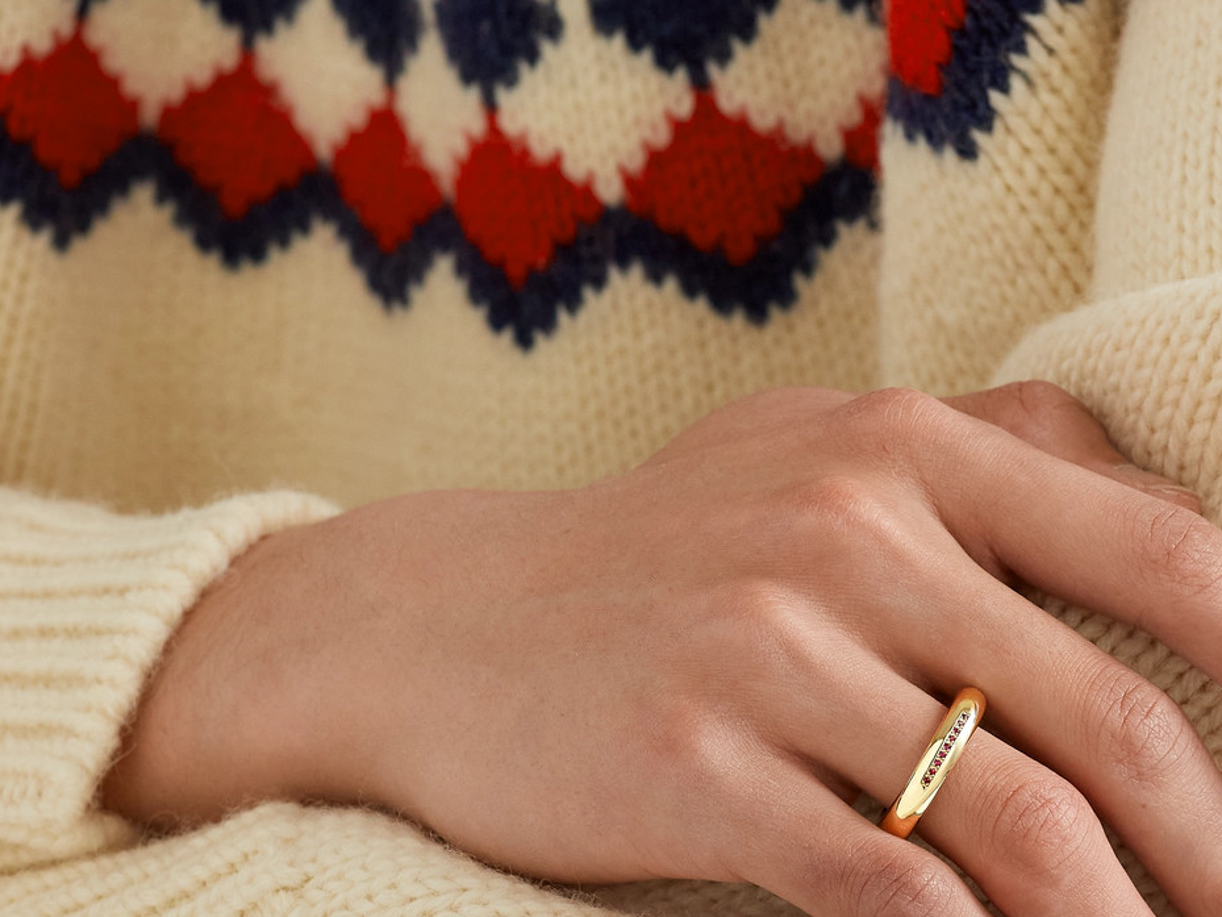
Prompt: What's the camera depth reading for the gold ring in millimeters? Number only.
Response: 276

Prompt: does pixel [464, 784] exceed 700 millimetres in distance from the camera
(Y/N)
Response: N.

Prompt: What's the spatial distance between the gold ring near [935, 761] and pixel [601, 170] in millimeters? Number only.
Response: 182

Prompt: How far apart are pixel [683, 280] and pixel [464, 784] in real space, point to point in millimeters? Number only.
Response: 145

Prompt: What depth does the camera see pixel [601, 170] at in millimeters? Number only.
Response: 406

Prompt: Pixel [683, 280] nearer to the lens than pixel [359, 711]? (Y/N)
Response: N.

